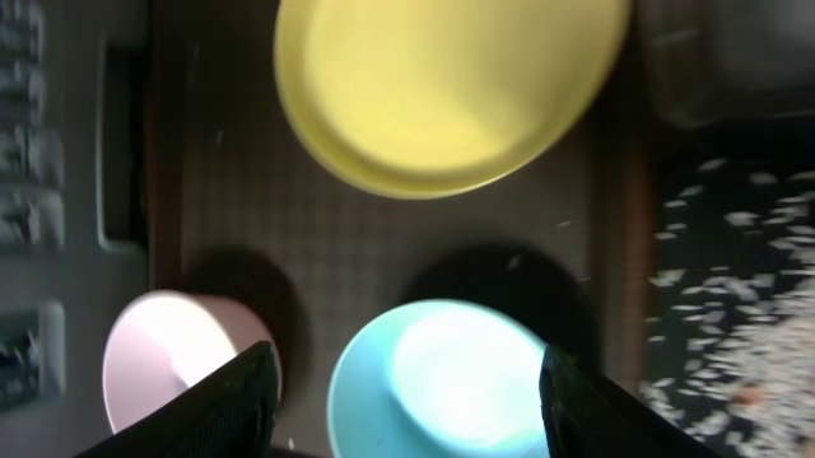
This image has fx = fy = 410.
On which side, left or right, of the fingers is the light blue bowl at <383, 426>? Left.
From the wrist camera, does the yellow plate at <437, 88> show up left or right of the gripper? Right.
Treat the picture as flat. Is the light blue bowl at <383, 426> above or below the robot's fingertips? Below.
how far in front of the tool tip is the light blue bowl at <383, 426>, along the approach About 8.8 centimetres.
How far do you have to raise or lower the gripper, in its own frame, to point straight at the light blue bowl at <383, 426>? Down 12.3 centimetres.
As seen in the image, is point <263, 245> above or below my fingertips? Above.
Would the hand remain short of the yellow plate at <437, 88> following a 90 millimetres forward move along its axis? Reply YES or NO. YES.
